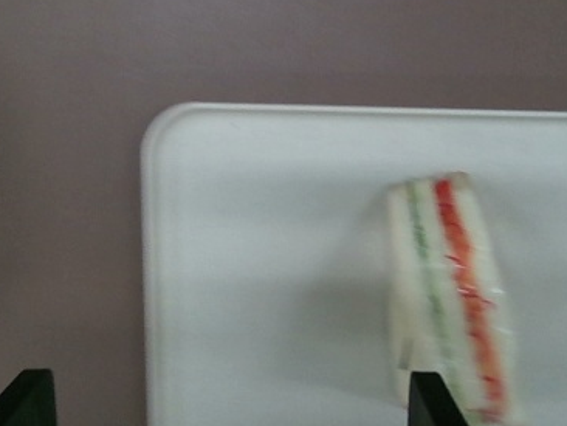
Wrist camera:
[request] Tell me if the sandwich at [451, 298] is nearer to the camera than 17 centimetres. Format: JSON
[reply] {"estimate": false}
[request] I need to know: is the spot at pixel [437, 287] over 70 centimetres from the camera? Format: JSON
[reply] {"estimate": false}
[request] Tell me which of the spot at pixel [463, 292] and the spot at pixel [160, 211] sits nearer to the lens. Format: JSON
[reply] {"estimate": "spot at pixel [463, 292]"}
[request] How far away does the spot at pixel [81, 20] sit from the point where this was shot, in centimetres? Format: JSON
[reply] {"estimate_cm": 35.8}
